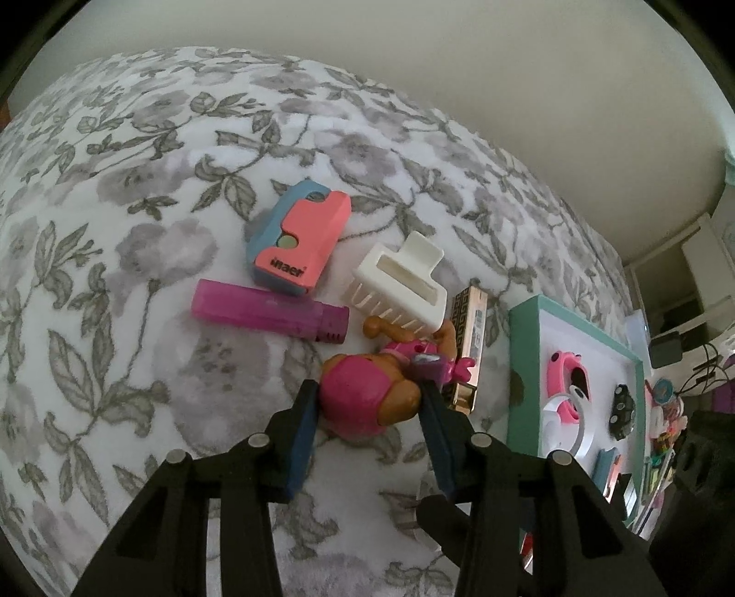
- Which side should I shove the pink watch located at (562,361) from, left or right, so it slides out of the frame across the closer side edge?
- Left.
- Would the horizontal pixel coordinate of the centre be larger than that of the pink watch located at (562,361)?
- No.
